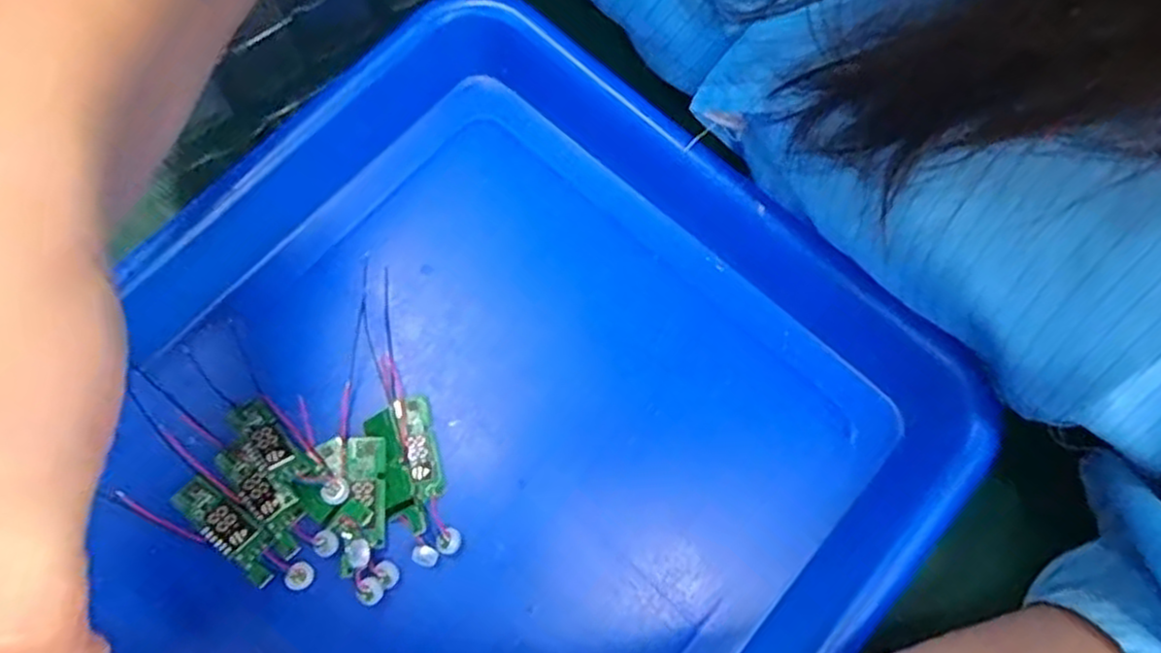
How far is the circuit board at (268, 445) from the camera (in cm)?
22.9
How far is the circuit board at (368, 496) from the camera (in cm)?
22.6
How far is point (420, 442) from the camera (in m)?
0.23
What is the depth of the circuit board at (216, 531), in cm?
22.4
